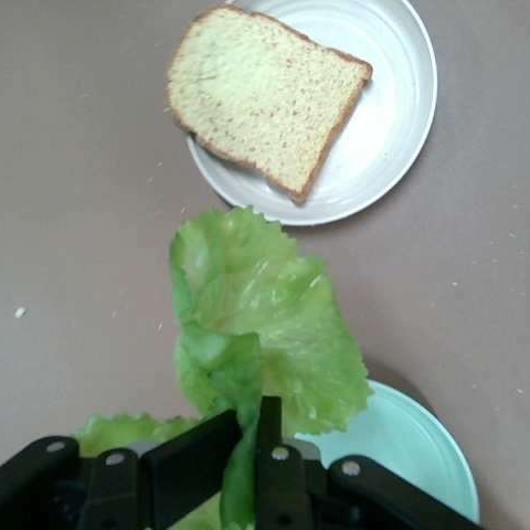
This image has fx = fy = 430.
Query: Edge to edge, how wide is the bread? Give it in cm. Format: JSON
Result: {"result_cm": 14.0}
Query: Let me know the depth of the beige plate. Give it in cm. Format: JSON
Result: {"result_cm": 32.6}
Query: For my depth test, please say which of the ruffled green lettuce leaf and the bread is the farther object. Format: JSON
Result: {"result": "bread"}
